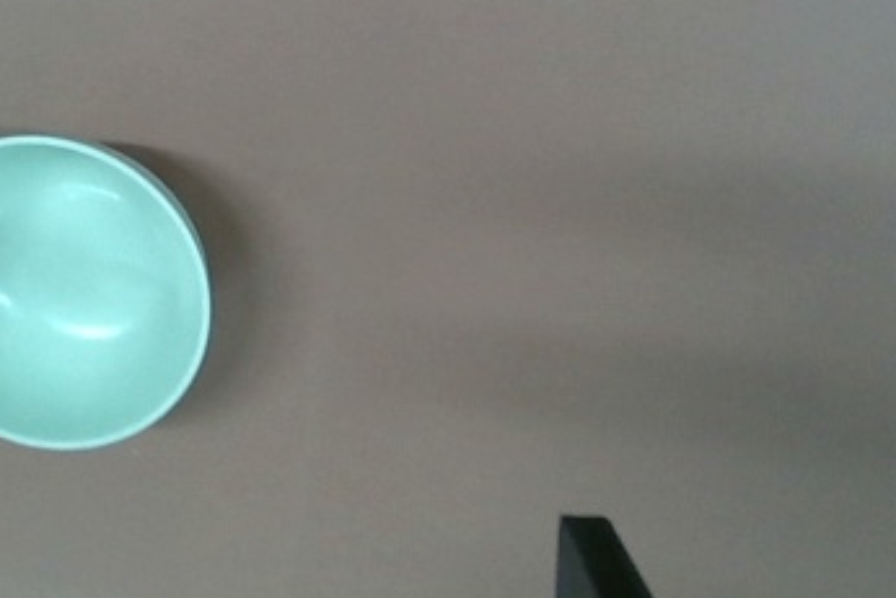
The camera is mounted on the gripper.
Distance from the fingertips to the green bowl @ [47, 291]: 32 cm.
